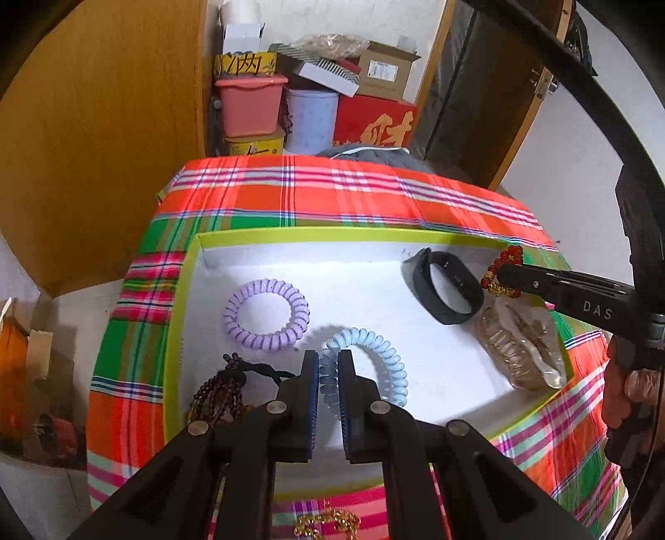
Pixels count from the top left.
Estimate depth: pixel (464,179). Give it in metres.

About 1.630 metres from the camera.

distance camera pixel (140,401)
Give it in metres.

That's 0.110 metres.

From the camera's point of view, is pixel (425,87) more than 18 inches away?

Yes

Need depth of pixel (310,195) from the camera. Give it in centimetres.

Approximately 24.6 centimetres.

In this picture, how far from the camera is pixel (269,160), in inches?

Depth: 11.0 inches.

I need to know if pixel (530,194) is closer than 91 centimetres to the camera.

No

